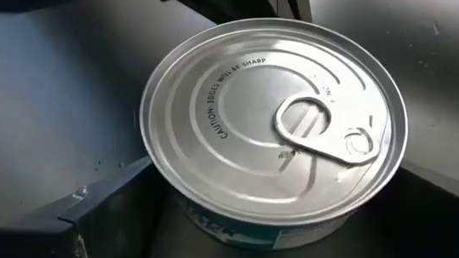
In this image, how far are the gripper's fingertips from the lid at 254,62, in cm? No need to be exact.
Close to 4 centimetres.
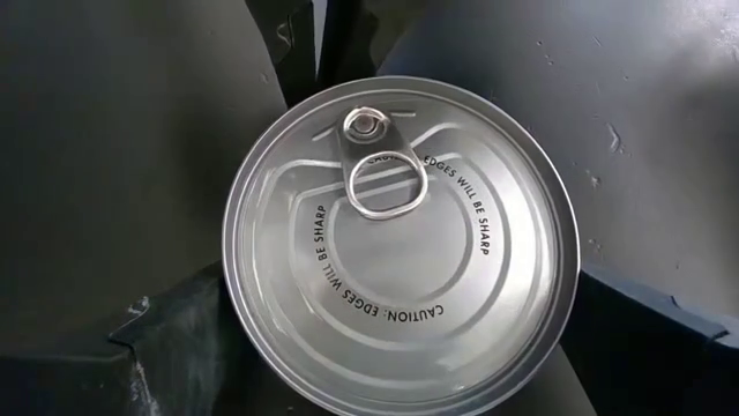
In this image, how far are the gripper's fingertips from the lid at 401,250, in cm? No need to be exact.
Close to 2 centimetres.
